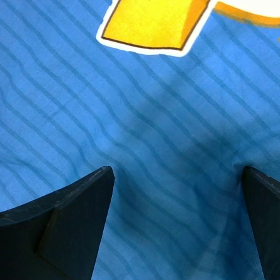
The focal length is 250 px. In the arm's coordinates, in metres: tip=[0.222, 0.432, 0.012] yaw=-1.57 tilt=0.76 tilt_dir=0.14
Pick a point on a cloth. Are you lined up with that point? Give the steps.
Cloth: at (72, 112)
Where the gripper would land if it went straight down: (176, 172)
Gap right in the picture: about -0.064 m
Gap up in the picture: about 0.036 m
Picture right, in the arm's axes = (cos(yaw), sin(yaw)) = (cos(-1.57), sin(-1.57)) = (0.001, -1.000)
Picture up, in the arm's axes = (-sin(yaw), cos(yaw)) = (1.000, 0.001)
Move = gap right * picture right + gap up * picture up = -0.064 * (0.001, -1.000) + 0.036 * (1.000, 0.001) = (0.036, 0.064) m
Goal = tip + move = (0.222, 0.432) + (0.036, 0.064) = (0.258, 0.496) m
Distance to move = sqrt(0.036^2 + 0.064^2) = 0.073 m
Lined up (within 0.02 m)? 0.073 >= 0.02, so no
